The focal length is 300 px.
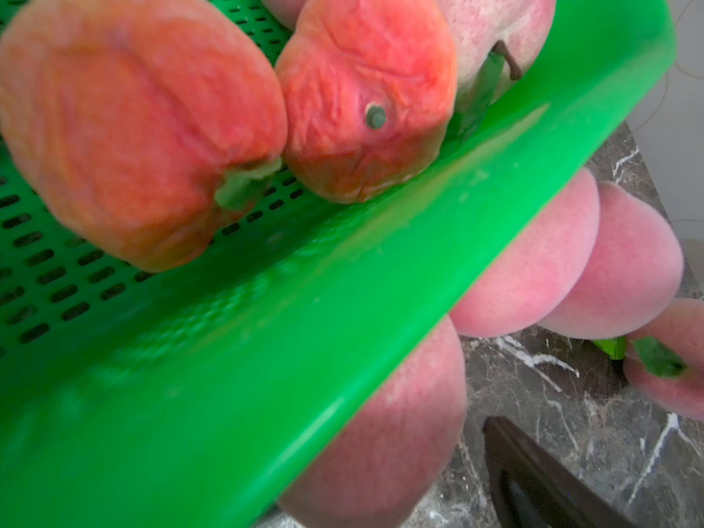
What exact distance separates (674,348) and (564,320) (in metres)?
0.109

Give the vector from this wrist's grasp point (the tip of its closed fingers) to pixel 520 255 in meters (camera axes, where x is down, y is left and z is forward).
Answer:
(-0.053, -0.062, 0.009)

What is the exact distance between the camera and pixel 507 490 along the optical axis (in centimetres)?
8.6

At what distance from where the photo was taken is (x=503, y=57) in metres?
0.156

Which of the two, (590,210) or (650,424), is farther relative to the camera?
(650,424)

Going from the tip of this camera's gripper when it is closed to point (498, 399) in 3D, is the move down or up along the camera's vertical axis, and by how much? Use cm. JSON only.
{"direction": "down", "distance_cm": 2.5}

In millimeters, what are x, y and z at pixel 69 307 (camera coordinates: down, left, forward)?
(14, 95, 96)

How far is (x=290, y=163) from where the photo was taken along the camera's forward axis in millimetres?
104

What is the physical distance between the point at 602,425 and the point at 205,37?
0.302 m

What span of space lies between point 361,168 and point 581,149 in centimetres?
6.0

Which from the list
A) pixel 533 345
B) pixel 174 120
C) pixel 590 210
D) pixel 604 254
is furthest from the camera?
pixel 533 345

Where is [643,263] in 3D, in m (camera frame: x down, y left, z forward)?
(0.000, -0.130, 0.138)

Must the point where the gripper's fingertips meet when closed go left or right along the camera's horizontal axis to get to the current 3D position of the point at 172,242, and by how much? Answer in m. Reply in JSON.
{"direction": "left", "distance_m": 0.043}

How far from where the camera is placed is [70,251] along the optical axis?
0.098 metres

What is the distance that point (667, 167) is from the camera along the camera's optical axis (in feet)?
1.300

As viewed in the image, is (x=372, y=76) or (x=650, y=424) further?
(x=650, y=424)

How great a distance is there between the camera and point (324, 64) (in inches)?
3.51

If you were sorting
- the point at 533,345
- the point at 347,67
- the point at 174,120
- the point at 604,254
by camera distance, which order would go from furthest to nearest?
the point at 533,345 → the point at 604,254 → the point at 347,67 → the point at 174,120

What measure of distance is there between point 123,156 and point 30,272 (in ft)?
0.231

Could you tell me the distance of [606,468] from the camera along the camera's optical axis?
0.210 metres

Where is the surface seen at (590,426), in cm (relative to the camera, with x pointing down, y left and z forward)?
(10.5, -16.4, 21.2)

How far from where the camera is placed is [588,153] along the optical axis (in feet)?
0.252

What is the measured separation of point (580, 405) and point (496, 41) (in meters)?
0.222

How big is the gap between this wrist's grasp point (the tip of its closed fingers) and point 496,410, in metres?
0.123

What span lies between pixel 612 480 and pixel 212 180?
0.298m

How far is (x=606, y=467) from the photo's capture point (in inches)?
8.28

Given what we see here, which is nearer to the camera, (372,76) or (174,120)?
(174,120)
